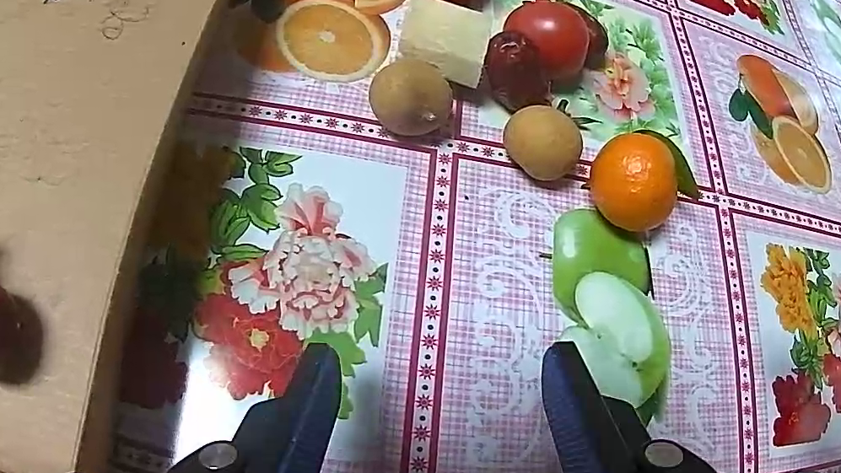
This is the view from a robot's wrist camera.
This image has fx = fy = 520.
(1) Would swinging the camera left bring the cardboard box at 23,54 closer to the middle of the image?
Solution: Yes.
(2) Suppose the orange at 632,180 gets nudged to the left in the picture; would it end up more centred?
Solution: Yes.
